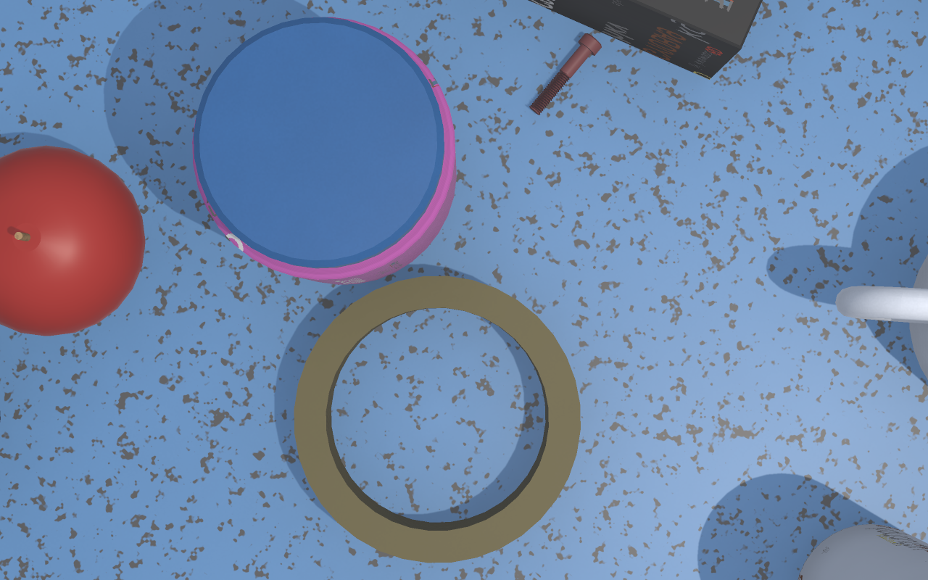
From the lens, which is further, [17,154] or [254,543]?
[254,543]

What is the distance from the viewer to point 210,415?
0.616 meters

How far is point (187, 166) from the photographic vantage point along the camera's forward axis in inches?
24.29

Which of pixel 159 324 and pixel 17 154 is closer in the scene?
pixel 17 154

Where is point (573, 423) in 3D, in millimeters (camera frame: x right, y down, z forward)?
(37, 45, 592)

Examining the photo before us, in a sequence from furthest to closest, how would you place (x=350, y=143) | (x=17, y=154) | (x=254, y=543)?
(x=254, y=543)
(x=17, y=154)
(x=350, y=143)

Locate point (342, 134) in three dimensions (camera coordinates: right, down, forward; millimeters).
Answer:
(-35, -45, 504)

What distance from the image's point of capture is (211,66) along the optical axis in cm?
61.8

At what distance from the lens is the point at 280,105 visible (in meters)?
0.504

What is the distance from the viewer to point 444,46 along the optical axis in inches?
24.32

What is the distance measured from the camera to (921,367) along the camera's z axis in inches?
24.17

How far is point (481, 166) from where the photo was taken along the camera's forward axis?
24.29 inches

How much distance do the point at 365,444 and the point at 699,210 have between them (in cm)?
14.5

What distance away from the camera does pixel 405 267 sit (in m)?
0.617

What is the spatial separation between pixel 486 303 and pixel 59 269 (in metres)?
0.142

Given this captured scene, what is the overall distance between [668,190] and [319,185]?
161 mm
